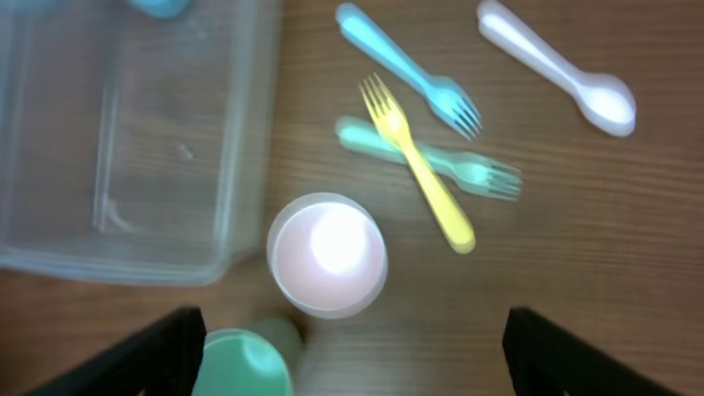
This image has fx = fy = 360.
Need the left-right offset of the white spoon wrt the fingertips.
(1) left: 20.8cm (2) right: 20.8cm
Answer:
2
Sideways, where's the teal utensil located at (487, 177) compared to the fingertips?
(1) left: 11.7cm (2) right: 11.7cm
Answer:
2
What's the remaining forward stroke to the white spoon?
(1) 3.8cm (2) 12.6cm (3) 23.0cm (4) 6.9cm
Answer:
3
Before grasping, in my camera's picture, do I need to go up or down to point straight at the white spoon?
(1) down (2) up
Answer:
2
Estimate the distance from the camera to the teal utensil located at (487, 177).
(1) 30.3cm (2) 56.5cm
Answer:
1
